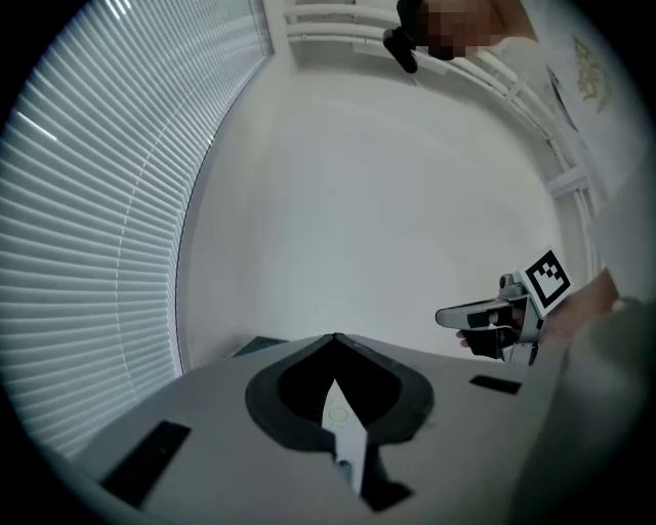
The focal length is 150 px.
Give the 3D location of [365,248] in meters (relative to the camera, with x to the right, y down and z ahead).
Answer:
(0.144, -0.052, 0.607)

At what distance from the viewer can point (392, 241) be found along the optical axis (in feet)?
2.001

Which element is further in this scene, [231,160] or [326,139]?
[326,139]

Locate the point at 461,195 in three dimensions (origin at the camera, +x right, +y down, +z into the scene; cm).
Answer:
(70.3, -35.2, 63.6)

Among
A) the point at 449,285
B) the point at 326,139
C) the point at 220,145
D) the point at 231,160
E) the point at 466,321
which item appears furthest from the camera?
the point at 326,139

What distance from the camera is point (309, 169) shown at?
64.6cm

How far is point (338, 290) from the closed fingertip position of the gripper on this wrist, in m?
0.484

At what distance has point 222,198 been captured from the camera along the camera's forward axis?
461 mm

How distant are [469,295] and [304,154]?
3.438ft

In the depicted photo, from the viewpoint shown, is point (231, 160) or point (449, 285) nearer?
point (231, 160)

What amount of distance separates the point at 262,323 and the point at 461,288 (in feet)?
2.931

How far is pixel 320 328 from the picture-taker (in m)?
0.574

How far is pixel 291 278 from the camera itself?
59.5 centimetres

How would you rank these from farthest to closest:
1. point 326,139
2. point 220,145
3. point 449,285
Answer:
1. point 326,139
2. point 449,285
3. point 220,145

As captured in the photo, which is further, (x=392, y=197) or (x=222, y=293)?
(x=392, y=197)

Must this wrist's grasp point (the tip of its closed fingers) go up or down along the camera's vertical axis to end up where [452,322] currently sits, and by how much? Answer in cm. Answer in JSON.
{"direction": "down", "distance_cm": 3.1}

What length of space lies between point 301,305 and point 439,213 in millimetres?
740

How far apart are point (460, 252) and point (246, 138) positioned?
3.602 ft

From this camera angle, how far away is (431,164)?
0.653 meters

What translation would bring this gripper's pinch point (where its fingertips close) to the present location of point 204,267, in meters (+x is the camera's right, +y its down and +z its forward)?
(-0.399, -0.036, 0.297)

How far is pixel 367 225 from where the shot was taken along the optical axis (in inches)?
24.34

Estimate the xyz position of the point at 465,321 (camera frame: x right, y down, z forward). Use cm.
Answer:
(17.8, 7.8, 15.5)

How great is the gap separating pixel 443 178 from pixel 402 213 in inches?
14.07

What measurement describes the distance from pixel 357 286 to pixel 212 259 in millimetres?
527

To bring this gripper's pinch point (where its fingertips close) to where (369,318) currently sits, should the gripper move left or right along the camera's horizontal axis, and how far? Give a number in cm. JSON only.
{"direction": "right", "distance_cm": 14.9}

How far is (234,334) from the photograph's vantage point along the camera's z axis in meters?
0.544

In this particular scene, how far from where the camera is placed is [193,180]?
33.6 centimetres
